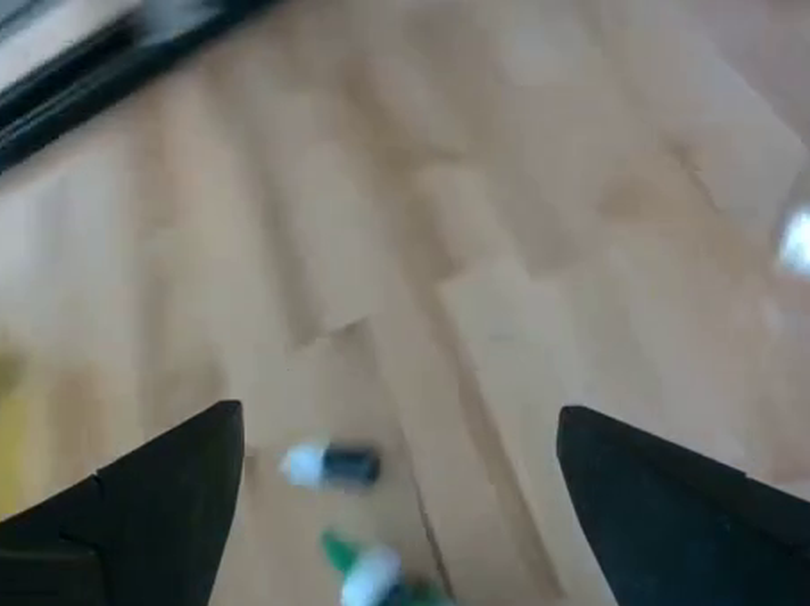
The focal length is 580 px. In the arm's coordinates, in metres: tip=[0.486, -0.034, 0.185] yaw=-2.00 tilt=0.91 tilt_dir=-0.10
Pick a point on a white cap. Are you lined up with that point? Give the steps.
White cap: at (305, 464)
Spot straight below the gripper: (528, 541)
Offset right in the image ~ -0.096 m
Offset up in the image ~ 0.039 m
Image right, in the arm's axes = (cos(yaw), sin(yaw)) = (cos(-2.00), sin(-2.00)) = (-0.416, -0.909)
Image up, in the arm's axes = (-sin(yaw), cos(yaw)) = (0.909, -0.416)
Move = offset right * image right + offset up * image up = -0.096 * (-0.416, -0.909) + 0.039 * (0.909, -0.416) = (0.075, 0.071) m
Goal = tip + move = (0.486, -0.034) + (0.075, 0.071) = (0.561, 0.037) m
Length of the move = sqrt(0.075**2 + 0.071**2) = 0.103 m
Lined up (within 0.02 m)? 0.103 >= 0.02, so no
